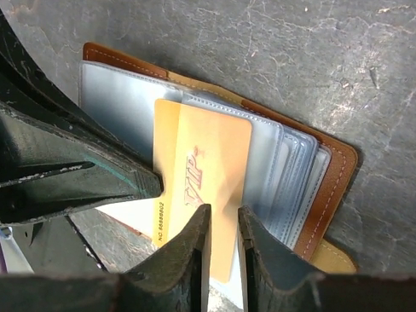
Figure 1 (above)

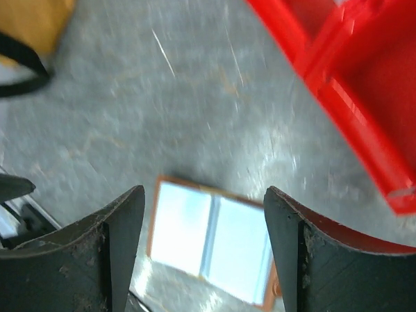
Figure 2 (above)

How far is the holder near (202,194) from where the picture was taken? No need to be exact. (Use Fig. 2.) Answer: 11 inches.
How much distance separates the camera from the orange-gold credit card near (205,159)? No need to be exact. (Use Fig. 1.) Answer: 6 inches.
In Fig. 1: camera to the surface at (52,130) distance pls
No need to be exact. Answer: 6 inches.
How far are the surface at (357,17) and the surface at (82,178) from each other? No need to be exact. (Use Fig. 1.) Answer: 6 inches.
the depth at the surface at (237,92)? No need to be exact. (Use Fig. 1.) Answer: 6 inches.
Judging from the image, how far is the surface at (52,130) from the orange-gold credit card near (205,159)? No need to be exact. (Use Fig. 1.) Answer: 3 inches.
